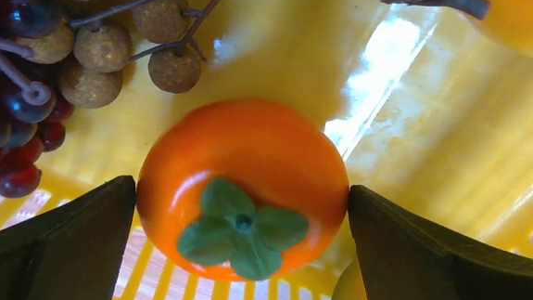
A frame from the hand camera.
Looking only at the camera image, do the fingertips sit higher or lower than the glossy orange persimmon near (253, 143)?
Lower.
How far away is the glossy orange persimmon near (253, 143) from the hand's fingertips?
~3 cm.
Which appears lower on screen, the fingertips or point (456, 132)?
The fingertips.
